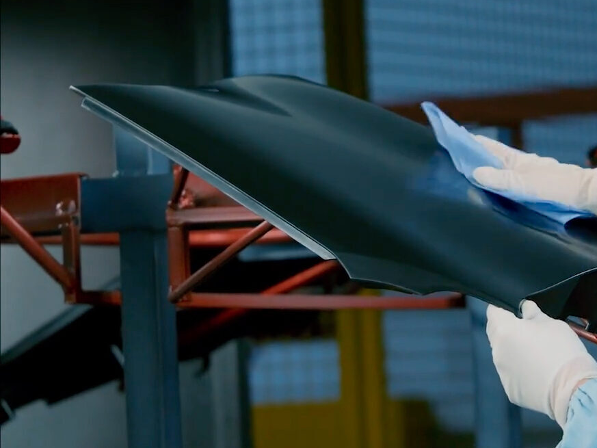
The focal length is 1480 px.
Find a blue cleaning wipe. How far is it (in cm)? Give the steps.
Location: (483, 157)
Opposite edges: (422, 108), (565, 221)
Span in pixels = √((565 − 422)² + (221 − 108)²) = 182 px
Actual span ≈ 24.3 cm
Distance from the camera = focal length × actual span ÷ span in pixels = 1480 × 24.3 ÷ 182 = 197.6 cm
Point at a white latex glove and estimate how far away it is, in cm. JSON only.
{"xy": [550, 179], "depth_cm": 195.8}
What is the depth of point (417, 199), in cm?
186.6
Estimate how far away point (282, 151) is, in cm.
189.5
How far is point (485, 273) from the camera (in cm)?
173.0
